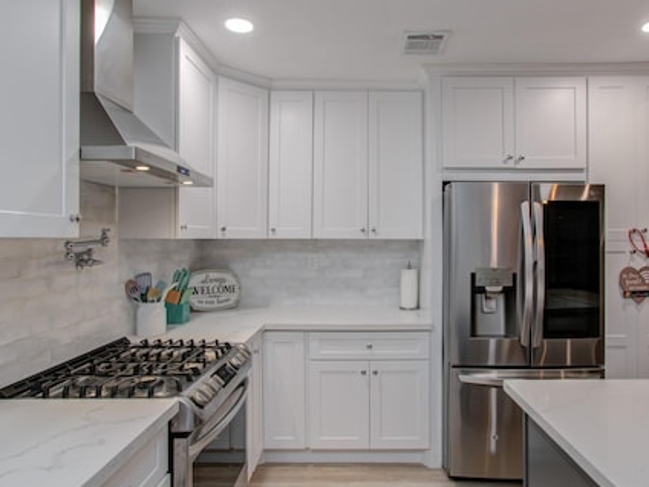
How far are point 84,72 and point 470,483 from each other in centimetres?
285

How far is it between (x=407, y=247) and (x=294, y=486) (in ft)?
5.76

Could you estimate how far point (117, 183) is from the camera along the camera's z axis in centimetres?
218

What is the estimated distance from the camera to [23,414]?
1.37 meters

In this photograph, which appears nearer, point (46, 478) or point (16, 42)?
point (46, 478)

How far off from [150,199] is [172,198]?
0.10 metres

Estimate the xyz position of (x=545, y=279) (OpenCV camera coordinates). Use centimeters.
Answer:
(128, 21, 252)

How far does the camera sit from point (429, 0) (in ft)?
6.55

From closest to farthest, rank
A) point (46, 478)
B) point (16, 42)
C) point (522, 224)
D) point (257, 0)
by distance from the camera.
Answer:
point (46, 478) → point (16, 42) → point (257, 0) → point (522, 224)

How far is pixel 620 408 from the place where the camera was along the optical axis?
1304 mm

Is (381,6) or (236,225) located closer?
(381,6)

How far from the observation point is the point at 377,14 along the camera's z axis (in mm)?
2133

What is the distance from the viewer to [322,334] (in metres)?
2.81

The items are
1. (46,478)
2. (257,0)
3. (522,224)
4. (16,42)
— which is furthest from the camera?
(522,224)

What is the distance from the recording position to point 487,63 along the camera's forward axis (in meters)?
2.69

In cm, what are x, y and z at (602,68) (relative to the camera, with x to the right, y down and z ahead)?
(173, -109, 266)

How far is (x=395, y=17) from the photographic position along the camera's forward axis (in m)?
2.16

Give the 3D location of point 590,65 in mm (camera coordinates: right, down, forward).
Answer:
(1646, -1104, 2660)

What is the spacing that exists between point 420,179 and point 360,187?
415 mm

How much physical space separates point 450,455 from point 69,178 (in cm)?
244

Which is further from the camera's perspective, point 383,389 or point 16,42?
point 383,389

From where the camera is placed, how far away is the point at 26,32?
1262mm

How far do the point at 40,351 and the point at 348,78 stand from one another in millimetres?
2345
